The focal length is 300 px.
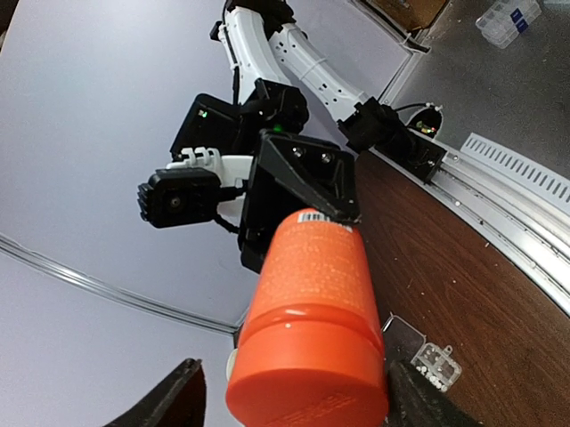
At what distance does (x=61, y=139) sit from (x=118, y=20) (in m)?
0.322

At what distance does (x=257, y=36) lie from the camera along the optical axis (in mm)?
369

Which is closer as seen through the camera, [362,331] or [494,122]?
[362,331]

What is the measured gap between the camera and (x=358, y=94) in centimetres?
45.2

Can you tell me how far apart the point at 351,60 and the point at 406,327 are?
597 mm

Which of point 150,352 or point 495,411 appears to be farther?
point 150,352

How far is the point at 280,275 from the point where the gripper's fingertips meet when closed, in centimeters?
3.8

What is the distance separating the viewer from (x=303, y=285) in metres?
0.099

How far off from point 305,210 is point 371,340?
8.6cm

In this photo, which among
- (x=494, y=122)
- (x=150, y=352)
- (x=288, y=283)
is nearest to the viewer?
(x=288, y=283)

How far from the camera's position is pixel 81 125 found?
57.9 centimetres

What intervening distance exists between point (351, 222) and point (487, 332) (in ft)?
0.954

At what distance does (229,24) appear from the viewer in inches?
15.00

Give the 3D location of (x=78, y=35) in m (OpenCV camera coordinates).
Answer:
(-0.489, -0.428, 0.469)

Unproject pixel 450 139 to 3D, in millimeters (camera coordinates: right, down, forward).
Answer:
(275, -146, 463)

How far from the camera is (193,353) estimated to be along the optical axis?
0.820m

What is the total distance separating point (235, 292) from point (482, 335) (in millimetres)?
752

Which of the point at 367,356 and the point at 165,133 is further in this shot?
the point at 165,133

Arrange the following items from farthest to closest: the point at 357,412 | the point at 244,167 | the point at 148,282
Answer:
1. the point at 148,282
2. the point at 244,167
3. the point at 357,412

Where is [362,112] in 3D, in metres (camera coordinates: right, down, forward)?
(0.112, -0.179, 0.457)

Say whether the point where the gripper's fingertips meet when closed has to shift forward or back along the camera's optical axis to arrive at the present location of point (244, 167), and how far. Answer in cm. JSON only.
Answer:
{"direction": "forward", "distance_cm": 12.9}

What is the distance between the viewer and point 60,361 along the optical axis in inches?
21.19

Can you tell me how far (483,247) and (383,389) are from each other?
14.17 inches

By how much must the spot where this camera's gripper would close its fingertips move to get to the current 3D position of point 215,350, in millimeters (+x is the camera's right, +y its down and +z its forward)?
(-247, 356, 783)

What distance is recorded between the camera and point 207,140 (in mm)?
262

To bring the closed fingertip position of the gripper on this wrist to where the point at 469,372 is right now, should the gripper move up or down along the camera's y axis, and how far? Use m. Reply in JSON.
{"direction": "down", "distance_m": 0.132}

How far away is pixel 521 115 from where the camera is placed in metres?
0.343
